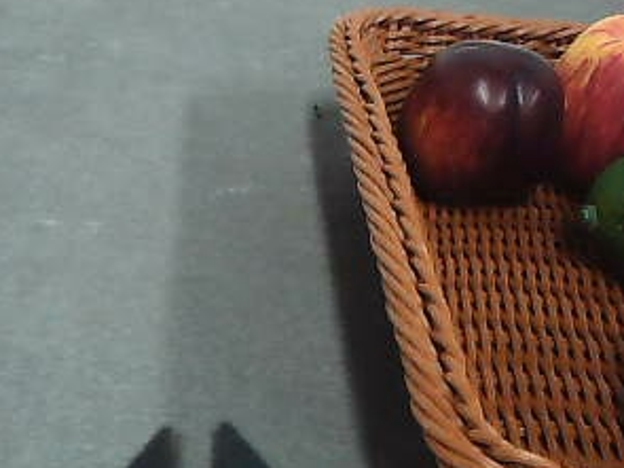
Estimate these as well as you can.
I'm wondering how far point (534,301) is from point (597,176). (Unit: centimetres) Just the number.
7.5

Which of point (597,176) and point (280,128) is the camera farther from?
point (280,128)

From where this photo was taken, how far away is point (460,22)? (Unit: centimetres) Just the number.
44.0

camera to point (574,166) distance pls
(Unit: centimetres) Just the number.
40.2

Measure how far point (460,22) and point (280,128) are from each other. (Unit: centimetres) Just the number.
9.4

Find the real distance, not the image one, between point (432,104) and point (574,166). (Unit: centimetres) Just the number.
6.7

